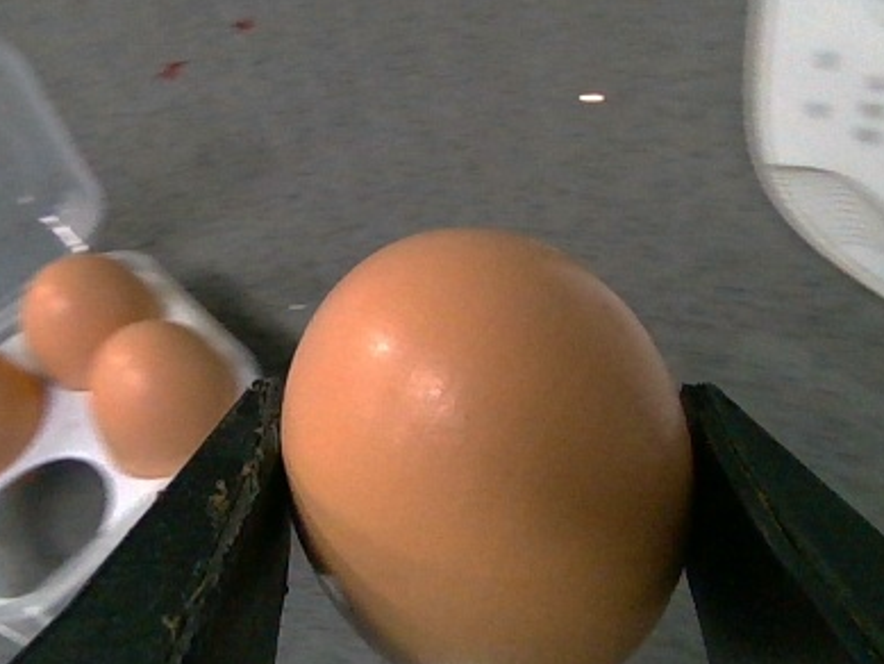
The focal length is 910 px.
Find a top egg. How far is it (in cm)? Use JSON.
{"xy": [82, 296], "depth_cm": 27.5}
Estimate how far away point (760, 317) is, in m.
0.283
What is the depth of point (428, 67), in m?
0.423
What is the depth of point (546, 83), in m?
0.394
